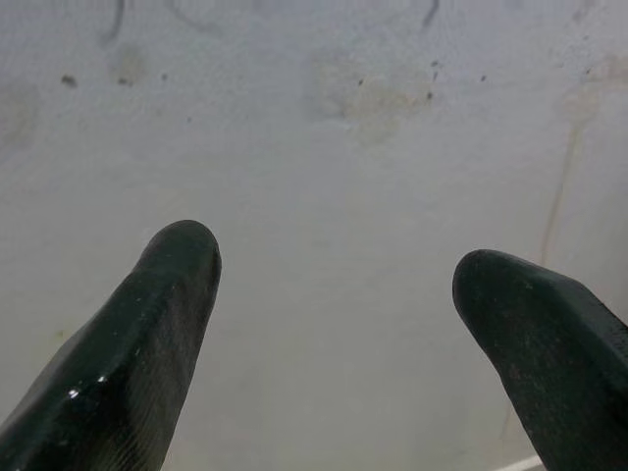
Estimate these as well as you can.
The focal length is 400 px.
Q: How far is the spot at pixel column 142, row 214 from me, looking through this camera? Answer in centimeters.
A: 33 cm.
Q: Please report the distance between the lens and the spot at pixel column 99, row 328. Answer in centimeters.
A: 6 cm.
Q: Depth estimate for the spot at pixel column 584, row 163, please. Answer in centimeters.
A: 44 cm.
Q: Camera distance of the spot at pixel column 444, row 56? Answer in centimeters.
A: 34 cm.
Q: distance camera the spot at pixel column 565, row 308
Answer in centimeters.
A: 7 cm.
